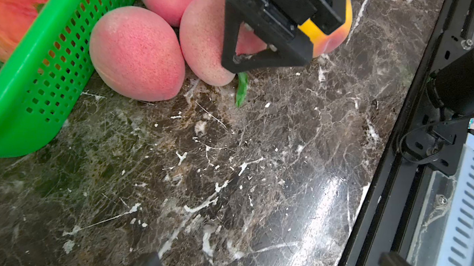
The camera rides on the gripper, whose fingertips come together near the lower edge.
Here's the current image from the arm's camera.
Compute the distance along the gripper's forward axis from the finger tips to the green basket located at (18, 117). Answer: Around 8.4 cm
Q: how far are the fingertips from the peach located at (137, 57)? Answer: Around 17.5 cm
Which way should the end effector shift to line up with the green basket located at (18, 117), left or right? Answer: Left
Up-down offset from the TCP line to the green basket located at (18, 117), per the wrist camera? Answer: Up by 2.6 cm
